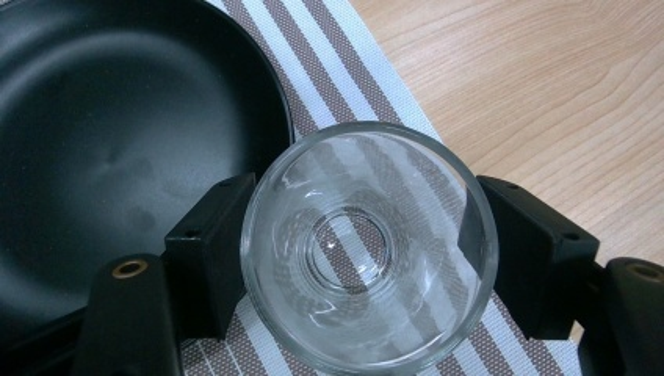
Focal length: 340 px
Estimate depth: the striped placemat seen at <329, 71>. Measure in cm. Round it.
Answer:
Roughly 21 cm.
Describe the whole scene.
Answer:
A black gripper holds a round, clear glass container between its two jaws, seen from above. Beneath it is a striped placemat in light and brownish-grey tones, with a black plate on the left. The placemat lies on a light wood-grain surface.
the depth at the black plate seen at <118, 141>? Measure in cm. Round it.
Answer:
I'd estimate 20 cm.
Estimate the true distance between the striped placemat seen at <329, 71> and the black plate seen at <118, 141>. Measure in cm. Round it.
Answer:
roughly 13 cm
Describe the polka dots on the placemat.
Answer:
The placemat has stripes, not polka dots.
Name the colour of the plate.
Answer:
Black.
